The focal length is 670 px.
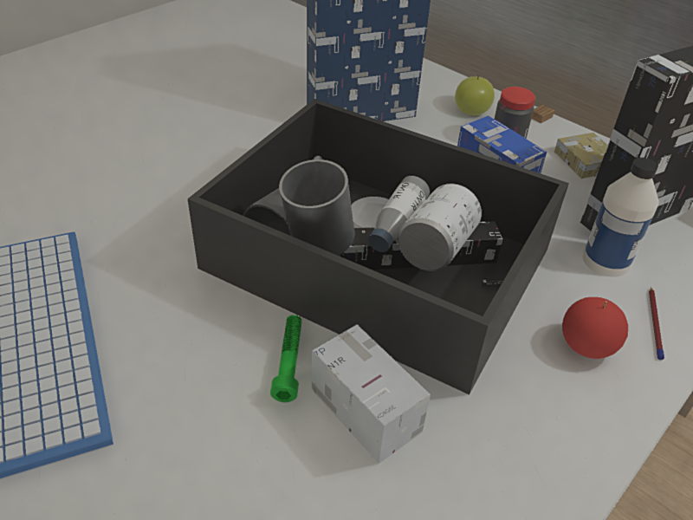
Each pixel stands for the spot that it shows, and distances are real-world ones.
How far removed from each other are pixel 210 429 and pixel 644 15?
1.01 m

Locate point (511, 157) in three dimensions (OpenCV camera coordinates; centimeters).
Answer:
(24.7, -15.4, 100.9)

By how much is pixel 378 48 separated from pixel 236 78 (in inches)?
13.14

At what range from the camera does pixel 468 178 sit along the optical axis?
0.96m

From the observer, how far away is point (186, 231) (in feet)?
3.21

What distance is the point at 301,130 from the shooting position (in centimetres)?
101.7

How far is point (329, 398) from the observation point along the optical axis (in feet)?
2.45

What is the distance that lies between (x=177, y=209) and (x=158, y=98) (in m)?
0.34

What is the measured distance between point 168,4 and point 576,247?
110.8 centimetres

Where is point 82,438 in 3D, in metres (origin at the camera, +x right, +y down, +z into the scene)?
(-0.277, 0.187, 0.706)

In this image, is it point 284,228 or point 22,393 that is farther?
point 284,228

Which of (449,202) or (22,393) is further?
(449,202)

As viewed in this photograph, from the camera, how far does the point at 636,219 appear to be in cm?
87.4

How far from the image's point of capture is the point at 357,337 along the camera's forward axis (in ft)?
2.46

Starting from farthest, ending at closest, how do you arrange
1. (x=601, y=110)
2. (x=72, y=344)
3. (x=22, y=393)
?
(x=601, y=110) → (x=72, y=344) → (x=22, y=393)

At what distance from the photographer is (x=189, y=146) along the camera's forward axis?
113.8 centimetres

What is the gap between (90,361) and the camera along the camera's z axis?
30.70 inches
